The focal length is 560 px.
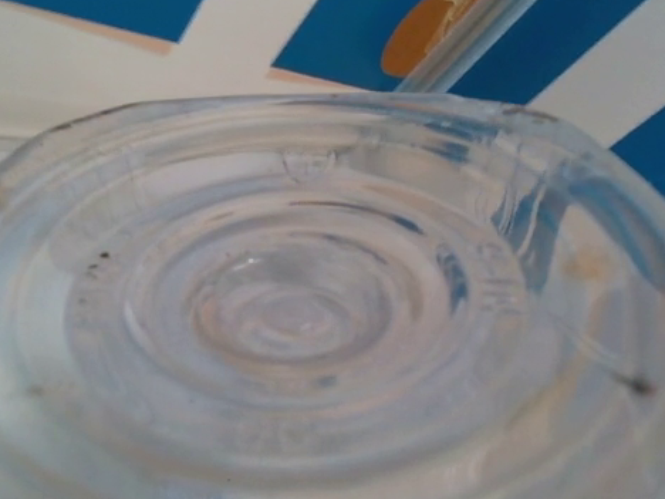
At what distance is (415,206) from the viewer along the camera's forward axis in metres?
0.23

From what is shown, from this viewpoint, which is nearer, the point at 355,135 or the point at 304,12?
the point at 355,135

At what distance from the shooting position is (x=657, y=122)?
66.4 cm

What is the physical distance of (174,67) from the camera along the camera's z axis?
567 millimetres

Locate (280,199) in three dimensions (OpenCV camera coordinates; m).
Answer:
(-0.021, -0.020, 0.227)

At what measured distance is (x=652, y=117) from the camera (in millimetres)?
666

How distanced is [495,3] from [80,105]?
529 mm

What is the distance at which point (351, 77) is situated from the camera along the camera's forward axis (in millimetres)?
744

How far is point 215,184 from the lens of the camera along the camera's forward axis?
0.23 meters

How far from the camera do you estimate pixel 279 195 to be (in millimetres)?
228

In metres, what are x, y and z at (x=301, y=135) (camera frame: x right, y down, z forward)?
(-0.013, -0.047, 0.237)

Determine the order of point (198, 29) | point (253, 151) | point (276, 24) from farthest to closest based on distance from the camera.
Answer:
point (276, 24) → point (198, 29) → point (253, 151)

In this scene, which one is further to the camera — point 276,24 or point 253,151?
point 276,24

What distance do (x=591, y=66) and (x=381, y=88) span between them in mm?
266

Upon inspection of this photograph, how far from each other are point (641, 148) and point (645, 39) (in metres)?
0.12

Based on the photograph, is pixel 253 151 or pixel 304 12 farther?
pixel 304 12

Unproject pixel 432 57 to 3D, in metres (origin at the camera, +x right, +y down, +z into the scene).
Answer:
(0.138, -0.265, 0.798)

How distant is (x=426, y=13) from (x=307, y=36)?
172 millimetres

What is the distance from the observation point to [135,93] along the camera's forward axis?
0.57 meters

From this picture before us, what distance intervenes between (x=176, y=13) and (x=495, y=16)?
436 millimetres

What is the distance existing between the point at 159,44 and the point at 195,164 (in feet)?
1.19

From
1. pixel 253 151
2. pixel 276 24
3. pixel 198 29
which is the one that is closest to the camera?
pixel 253 151

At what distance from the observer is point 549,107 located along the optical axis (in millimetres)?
737
